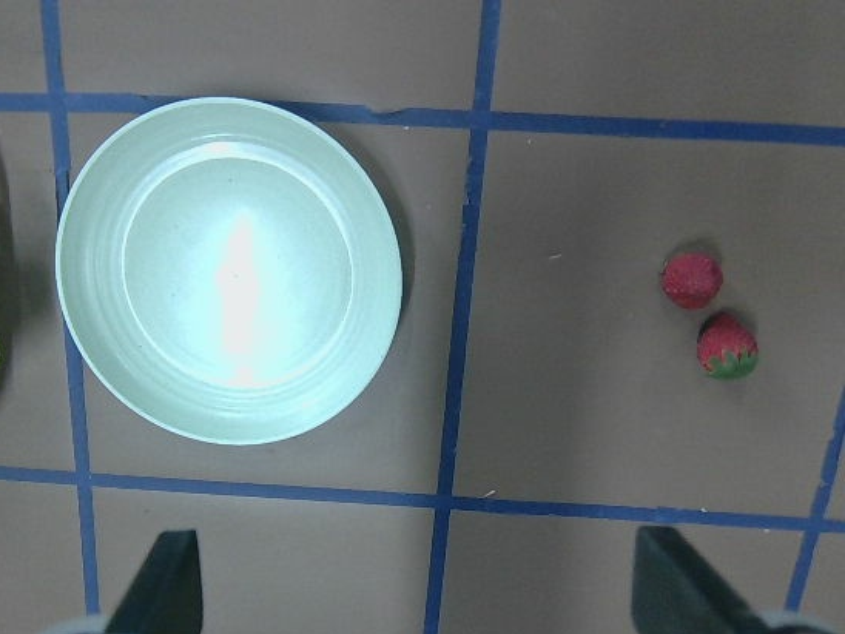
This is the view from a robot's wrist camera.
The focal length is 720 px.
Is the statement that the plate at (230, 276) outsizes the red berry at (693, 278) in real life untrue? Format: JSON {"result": "no"}
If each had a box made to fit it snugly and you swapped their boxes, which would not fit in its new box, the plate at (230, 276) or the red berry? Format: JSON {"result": "the plate"}
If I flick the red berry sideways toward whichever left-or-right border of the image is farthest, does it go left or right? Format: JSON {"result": "left"}
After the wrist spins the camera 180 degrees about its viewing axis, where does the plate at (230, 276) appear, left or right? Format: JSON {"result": "right"}
